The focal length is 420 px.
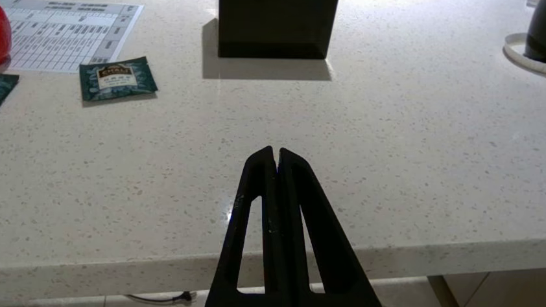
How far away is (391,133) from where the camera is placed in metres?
0.43

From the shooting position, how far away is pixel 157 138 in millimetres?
380

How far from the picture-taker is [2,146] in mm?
348

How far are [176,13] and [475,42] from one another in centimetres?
42.4

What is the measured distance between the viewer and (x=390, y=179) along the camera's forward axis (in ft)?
1.22

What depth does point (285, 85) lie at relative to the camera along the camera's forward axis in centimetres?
48.2

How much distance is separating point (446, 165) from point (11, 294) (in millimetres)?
365

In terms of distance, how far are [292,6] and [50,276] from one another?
0.37 meters

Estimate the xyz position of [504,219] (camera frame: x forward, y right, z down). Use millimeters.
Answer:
(347, 182, 52)

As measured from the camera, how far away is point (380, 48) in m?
0.58

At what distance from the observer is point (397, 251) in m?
0.31

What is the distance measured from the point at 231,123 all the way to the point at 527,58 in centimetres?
41.0

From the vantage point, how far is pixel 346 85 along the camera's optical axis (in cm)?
49.5

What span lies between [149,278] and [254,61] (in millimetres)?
316

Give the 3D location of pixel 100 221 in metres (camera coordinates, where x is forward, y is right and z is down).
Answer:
(0.295, -0.125, 0.049)

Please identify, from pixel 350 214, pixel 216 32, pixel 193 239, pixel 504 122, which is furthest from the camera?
pixel 216 32

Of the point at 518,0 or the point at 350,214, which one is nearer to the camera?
the point at 350,214

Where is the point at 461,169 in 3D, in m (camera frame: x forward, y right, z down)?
(0.392, 0.167, 0.014)

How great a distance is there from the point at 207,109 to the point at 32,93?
0.18m

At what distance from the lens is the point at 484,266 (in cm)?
33.5

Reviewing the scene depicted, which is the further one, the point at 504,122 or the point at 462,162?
the point at 504,122

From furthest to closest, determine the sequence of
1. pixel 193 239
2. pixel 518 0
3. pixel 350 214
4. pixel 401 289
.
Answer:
pixel 401 289, pixel 518 0, pixel 350 214, pixel 193 239

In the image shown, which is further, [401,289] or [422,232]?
[401,289]
